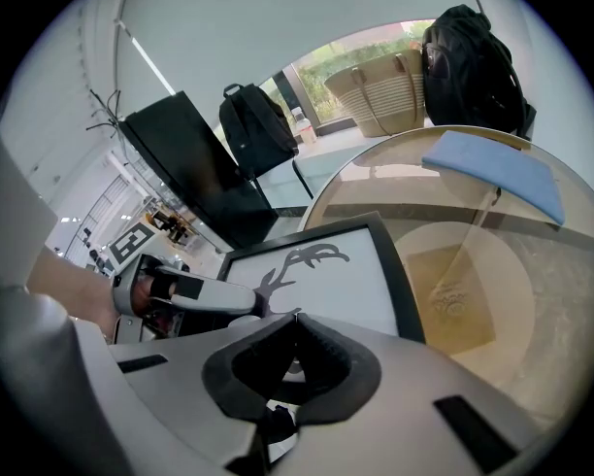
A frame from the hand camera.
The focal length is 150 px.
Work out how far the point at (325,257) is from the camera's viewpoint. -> 13.5 centimetres.
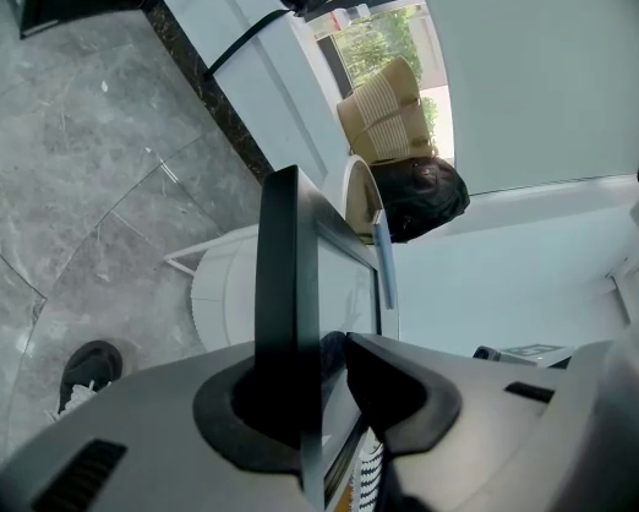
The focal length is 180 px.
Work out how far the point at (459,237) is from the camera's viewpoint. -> 71.9 centimetres.
